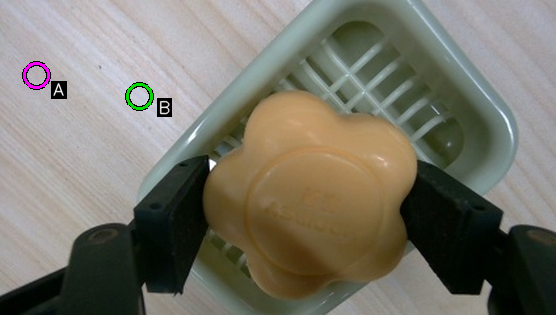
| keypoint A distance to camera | 12.9 cm. |
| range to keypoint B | 12.7 cm. |
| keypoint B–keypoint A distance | 4.9 cm. |
